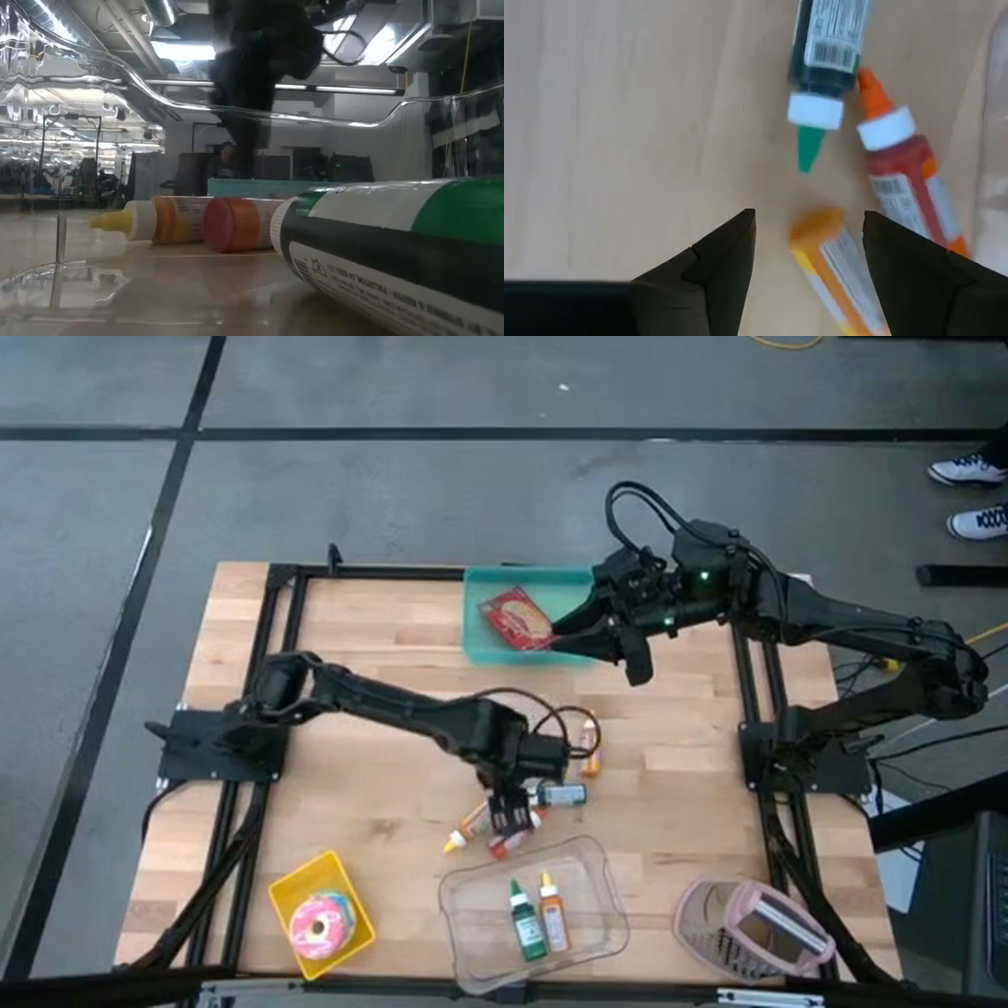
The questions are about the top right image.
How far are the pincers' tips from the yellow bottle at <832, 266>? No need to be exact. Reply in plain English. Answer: From the fingertips, the distance to the yellow bottle at <832, 266> comes to 6cm.
